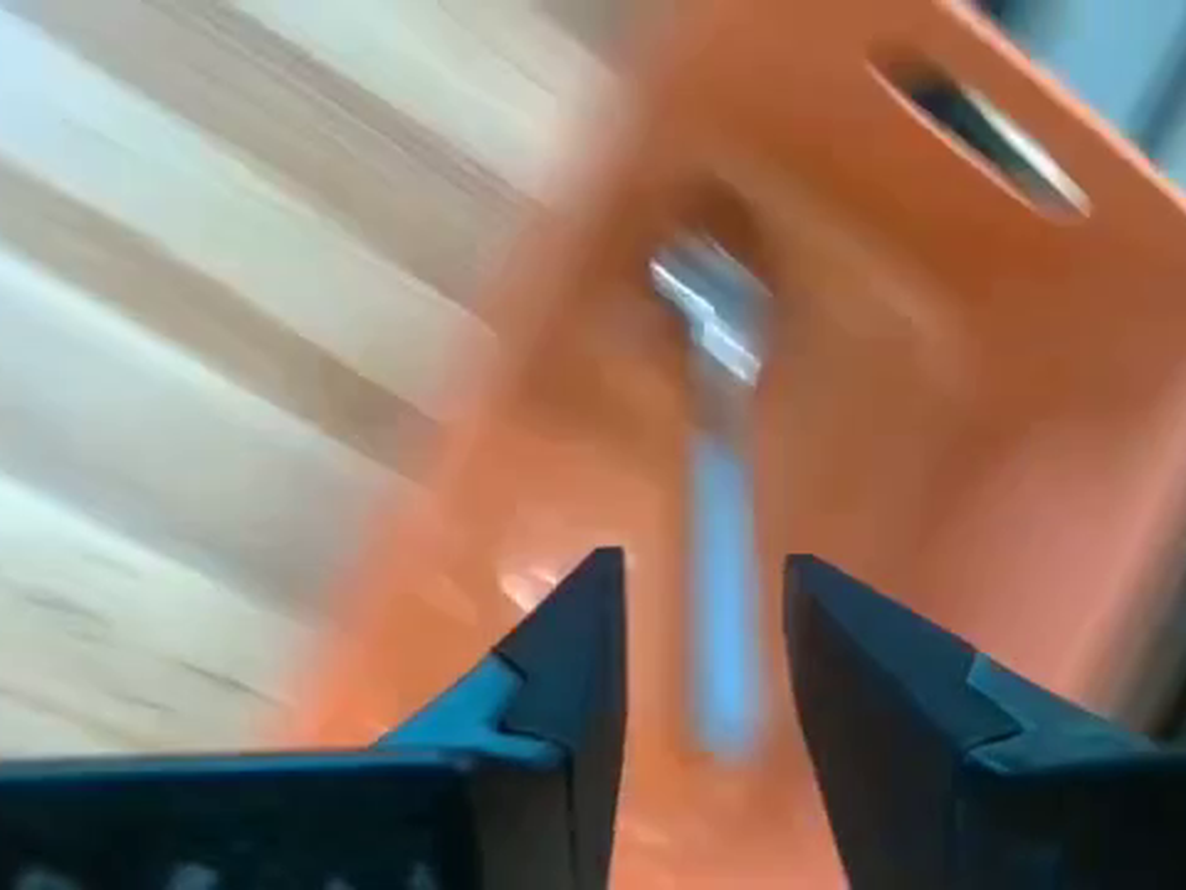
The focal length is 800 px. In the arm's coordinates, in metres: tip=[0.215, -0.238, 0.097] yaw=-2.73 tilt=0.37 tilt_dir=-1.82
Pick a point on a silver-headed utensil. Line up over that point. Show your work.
Silver-headed utensil: pixel (705, 470)
Where the gripper would land: (595, 489)
Offset right in the picture ≈ 0.030 m
Offset up in the picture ≈ 0.004 m
Picture right, in the arm's axes = (cos(yaw), sin(yaw)) = (cos(-2.73), sin(-2.73)) = (-0.916, -0.400)
Picture up, in the arm's axes = (-sin(yaw), cos(yaw)) = (0.400, -0.916)
Move = offset right × picture right + offset up × picture up = 0.030 × (-0.916, -0.400) + 0.004 × (0.400, -0.916) = (-0.026, -0.016) m
Target = tip + move = (0.215, -0.238) + (-0.026, -0.016) = (0.189, -0.254) m
Distance to move = √((-0.026)² + (-0.016)²) = 0.031 m
Lined up before the move (within 0.02 m)? 0.031 ≥ 0.02, so no
